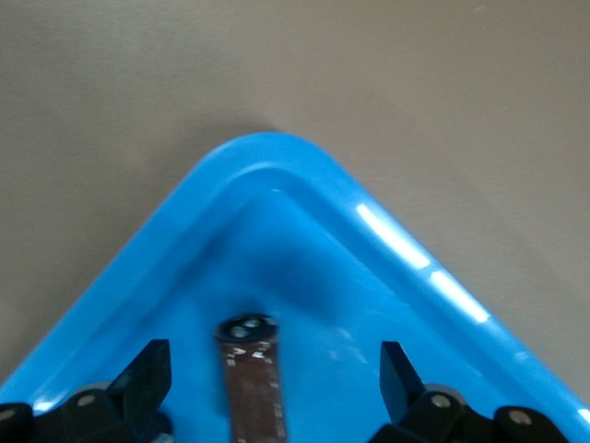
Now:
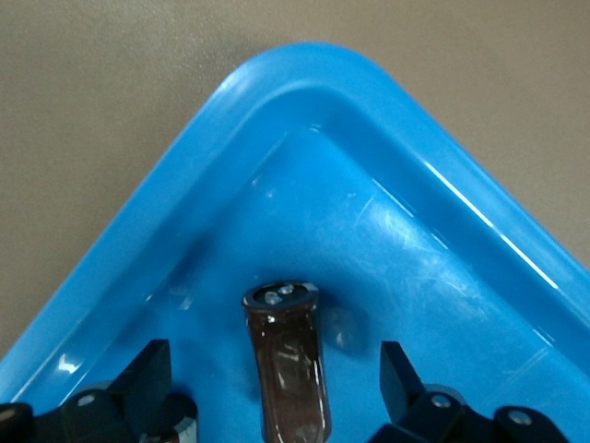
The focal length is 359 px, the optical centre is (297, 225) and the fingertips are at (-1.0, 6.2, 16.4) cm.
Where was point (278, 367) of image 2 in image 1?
[244, 390]
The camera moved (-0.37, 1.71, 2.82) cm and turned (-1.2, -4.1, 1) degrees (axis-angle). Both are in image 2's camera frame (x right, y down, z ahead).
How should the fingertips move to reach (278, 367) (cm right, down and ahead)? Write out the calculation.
Same point in image 1: (244, 390)
Lens distortion: small
Corrected for the turn = (244, 390) rotated by (1.2, 4.1, -1) degrees = (273, 380)
Disparity in y = 380 - 367 = 13 px
Pixels from centre = 380 - 225 = 155 px
Depth = (focal length × move down - pixels from centre × move ahead) / disparity = (359 × 1.71 - 155 × 2.82) / 13 = (613.89 - 437.1) / 13 = 176.79 / 13 = 13.6 cm
Right of the camera = (x - centre x) × depth / focal length = (278 - 297) × 13.6 / 359 = -0.7 cm
Down from the camera = (y - centre y) × depth / focal length = (367 - 225) × 13.6 / 359 = 5.4 cm
Offset = (right, down, depth) - fingertips = (-0.7, 5.4, 13.6) - (-1.0, 6.2, 16.4) = (0.3, -0.8, -2.8) cm
Between the fingers? maybe
